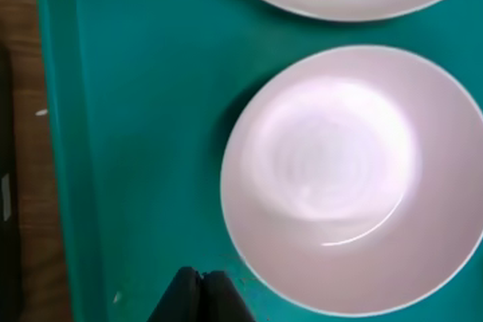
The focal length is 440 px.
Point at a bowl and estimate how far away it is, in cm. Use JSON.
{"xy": [358, 171], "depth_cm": 23.0}
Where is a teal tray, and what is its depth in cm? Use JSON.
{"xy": [165, 44], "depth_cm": 22.7}
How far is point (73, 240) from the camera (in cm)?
22.6
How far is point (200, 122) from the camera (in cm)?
23.2
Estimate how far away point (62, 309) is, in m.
0.25
